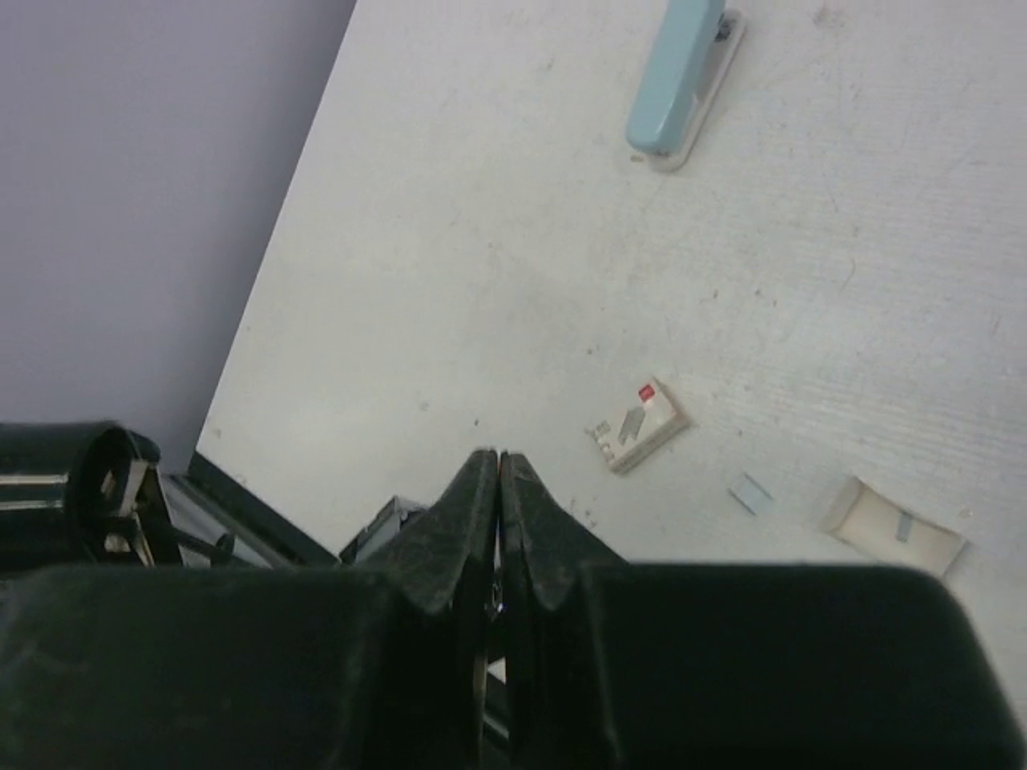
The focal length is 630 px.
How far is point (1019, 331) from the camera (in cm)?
28.0
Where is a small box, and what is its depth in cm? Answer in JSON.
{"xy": [637, 425], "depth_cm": 35.7}
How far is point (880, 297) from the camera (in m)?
0.316
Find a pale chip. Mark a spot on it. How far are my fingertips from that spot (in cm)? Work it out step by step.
Where the fingertips would meet: pixel (497, 462), depth ~ 14.9 cm
Pale chip: pixel (746, 493), depth ~ 33.1 cm
Ahead = object depth - fingertip depth = 33.1 - 14.9 = 18.2 cm
Right of the fingertips ~ 12.7 cm
Down from the fingertips ~ 3.9 cm
Distance = sqrt(ahead**2 + right**2 + down**2) = sqrt(18.2**2 + 12.7**2 + 3.9**2) = 22.5 cm
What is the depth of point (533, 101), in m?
0.478
